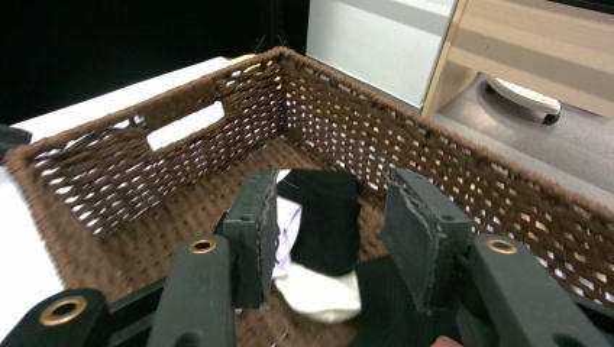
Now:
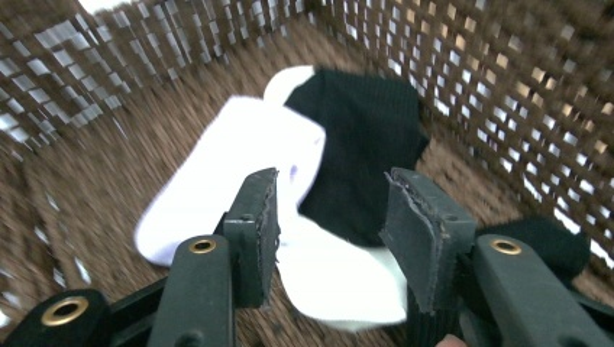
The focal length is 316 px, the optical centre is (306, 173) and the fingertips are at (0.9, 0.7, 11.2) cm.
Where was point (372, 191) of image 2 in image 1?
[332, 238]
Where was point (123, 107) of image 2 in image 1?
[162, 205]
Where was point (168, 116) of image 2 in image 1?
[194, 209]
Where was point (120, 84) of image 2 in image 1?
[161, 189]
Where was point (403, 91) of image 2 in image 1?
[346, 178]
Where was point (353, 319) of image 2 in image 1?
[331, 309]
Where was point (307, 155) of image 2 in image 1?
[292, 220]
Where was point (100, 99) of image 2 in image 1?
[147, 199]
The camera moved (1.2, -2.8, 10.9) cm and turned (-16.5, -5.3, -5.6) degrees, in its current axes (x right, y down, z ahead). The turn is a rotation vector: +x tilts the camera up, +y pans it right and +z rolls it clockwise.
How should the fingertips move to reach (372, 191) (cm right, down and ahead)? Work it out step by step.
Match in image 1: (332, 238)
Lens distortion: small
Without the rotation = (332, 238) rotated by (16.5, 5.3, 5.6) degrees = (359, 150)
Parallax in y = 150 - 191 = -41 px
Pixels from centre = 150 - 173 = -23 px
Depth = (focal length * move down - pixels from centre * move ahead) / parallax = (316 * (-2.8) - (-23) * 10.9) / (-41) = (-884.8 - (-250.7)) / (-41) = -634.1 / (-41) = 15.5 cm
Right of the camera = (x - centre x) * depth / focal length = (372 - 306) * 15.5 / 316 = 3.2 cm
Down from the camera = (y - centre y) * depth / focal length = (191 - 173) * 15.5 / 316 = 0.9 cm
From the fingertips = (right, down, depth) - fingertips = (3.2, 0.9, 15.5) - (0.9, 0.7, 11.2) = (2.3, 0.2, 4.3) cm
Would the fingertips close on that exact spot? no
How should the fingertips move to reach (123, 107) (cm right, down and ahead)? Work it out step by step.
Match in image 1: (162, 205)
Lens distortion: small
Without the rotation = (162, 205) rotated by (16.5, 5.3, 5.6) degrees = (196, 101)
Parallax in x = 196 - 123 = 73 px
Pixels from centre = 196 - 306 = -110 px
Depth = (focal length * move right - pixels from centre * move ahead) / parallax = (316 * 1.2 - (-110) * 10.9) / 73 = (379.2 - (-1199)) / 73 = 1578.2 / 73 = 21.6 cm
Right of the camera = (x - centre x) * depth / focal length = (123 - 306) * 21.6 / 316 = -12.5 cm
Down from the camera = (y - centre y) * depth / focal length = (107 - 173) * 21.6 / 316 = -4.5 cm
From the fingertips = (right, down, depth) - fingertips = (-12.5, -4.5, 21.6) - (0.9, 0.7, 11.2) = (-13.4, -5.2, 10.4) cm
Would the fingertips close on that exact spot? no
